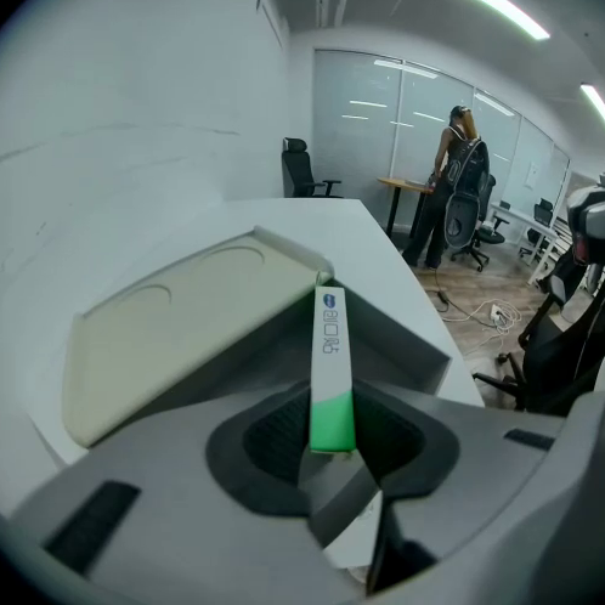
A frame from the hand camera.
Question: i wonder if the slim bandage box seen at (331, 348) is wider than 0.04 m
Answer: no

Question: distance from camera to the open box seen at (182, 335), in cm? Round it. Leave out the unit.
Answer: 10

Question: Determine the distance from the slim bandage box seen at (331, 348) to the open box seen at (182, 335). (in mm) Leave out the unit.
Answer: 97

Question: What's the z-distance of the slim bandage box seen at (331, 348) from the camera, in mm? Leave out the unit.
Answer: 111

